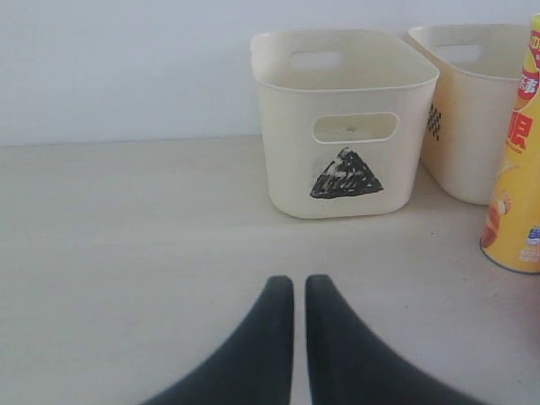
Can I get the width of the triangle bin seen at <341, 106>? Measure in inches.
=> 6.1 inches.
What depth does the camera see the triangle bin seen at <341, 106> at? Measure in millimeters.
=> 409 millimeters.
